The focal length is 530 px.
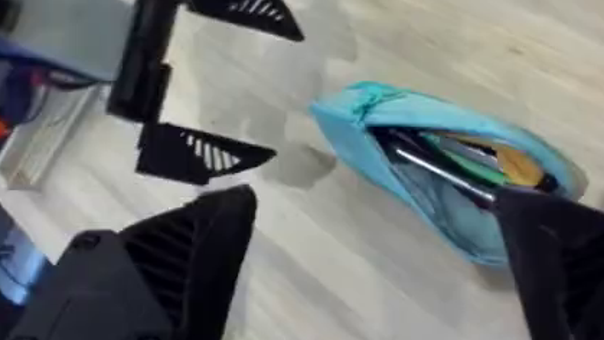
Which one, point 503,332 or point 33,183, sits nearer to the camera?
point 503,332

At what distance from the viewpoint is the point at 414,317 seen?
472mm

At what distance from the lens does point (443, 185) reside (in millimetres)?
403

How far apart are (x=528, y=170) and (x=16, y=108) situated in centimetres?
63.6

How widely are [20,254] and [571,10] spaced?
121.2 cm

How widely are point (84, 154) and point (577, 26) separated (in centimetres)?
60.7

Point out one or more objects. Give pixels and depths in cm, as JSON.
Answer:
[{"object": "bag", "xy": [451, 175], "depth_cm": 40.8}, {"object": "dark pen", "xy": [411, 156], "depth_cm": 41.3}]

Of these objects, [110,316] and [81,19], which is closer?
[110,316]

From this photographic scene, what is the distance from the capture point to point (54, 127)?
29.25 inches

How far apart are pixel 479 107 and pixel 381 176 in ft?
0.36

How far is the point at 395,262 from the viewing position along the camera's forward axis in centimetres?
48.6

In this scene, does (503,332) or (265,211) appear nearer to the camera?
(503,332)

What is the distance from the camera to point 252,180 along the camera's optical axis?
0.58 metres

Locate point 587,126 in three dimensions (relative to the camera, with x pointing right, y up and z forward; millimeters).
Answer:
(232, 36, 404)

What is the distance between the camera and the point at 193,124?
24.95 inches

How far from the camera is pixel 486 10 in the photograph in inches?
18.04

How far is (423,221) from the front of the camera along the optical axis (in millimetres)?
474

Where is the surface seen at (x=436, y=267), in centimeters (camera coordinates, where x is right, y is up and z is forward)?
(12.1, -8.8, 46.5)
